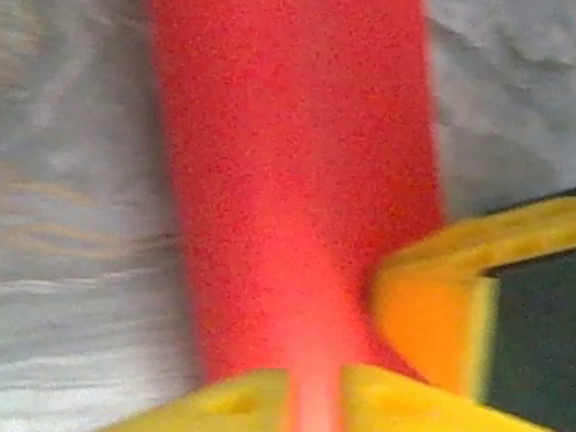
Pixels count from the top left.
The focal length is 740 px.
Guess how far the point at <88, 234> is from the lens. 15.3 cm
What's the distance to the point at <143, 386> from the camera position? 16.7 cm
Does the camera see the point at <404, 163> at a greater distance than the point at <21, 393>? yes
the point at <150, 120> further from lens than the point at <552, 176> no
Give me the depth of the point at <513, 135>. 22.4 cm
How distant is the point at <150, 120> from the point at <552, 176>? 14.4 cm
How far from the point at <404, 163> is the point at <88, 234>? 8.8 cm
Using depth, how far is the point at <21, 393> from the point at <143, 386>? 2.7 cm
